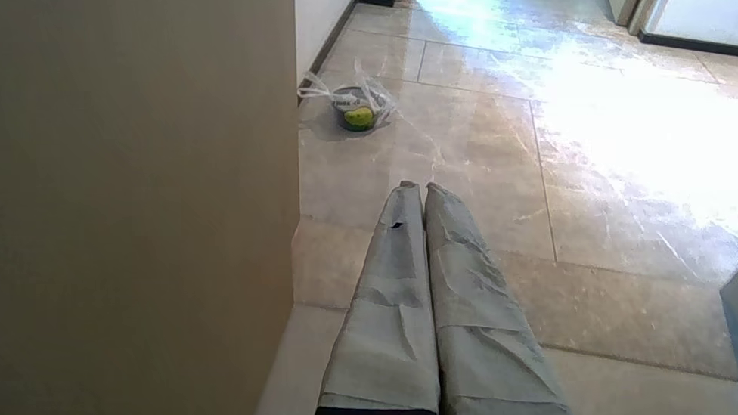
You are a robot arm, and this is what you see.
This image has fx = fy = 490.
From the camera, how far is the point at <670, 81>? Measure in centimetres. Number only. 206.4
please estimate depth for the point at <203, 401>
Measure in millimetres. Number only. 584
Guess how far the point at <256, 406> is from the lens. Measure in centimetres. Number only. 83.3
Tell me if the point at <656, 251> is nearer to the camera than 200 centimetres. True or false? true
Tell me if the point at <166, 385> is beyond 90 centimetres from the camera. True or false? false
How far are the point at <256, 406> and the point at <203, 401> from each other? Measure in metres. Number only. 0.272
